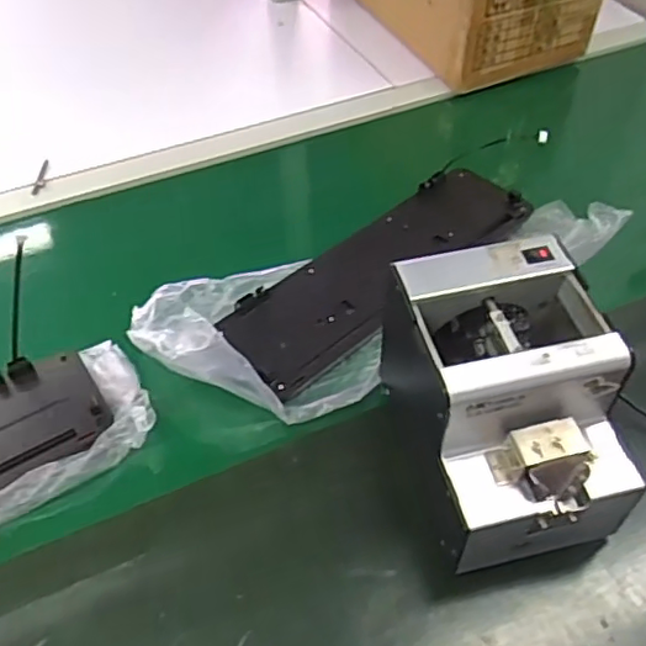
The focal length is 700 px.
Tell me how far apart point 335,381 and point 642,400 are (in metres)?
0.324

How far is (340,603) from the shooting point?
18.99 inches

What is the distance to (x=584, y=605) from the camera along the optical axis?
48.0 centimetres

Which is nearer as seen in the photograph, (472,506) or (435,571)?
(472,506)

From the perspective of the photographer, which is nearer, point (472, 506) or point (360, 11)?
point (472, 506)

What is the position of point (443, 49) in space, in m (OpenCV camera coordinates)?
(0.154, -0.349, 0.900)

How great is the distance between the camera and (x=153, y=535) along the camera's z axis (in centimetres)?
51.0

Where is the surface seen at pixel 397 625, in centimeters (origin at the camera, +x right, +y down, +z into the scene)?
(5.1, 20.7, 47.6)

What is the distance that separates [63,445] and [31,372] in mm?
81

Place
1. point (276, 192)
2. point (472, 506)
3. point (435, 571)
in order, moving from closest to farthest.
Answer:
1. point (472, 506)
2. point (435, 571)
3. point (276, 192)

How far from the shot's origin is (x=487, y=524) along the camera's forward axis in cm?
44.4

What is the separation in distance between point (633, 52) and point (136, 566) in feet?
3.435

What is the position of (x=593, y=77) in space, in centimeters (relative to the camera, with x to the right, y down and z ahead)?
(43.1, -39.1, 112.1)

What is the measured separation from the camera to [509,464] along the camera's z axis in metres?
0.459

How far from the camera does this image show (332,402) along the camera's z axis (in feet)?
1.916

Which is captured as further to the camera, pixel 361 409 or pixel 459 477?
pixel 361 409

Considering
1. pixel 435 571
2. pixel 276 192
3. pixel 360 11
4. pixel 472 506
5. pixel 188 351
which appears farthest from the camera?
pixel 276 192

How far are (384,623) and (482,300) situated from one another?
23.4cm

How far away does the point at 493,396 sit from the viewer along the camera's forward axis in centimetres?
43.5

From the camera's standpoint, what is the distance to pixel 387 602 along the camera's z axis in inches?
19.13

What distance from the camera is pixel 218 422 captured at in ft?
2.147

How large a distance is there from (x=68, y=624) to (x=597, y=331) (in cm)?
40.5

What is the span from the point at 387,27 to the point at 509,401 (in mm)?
758
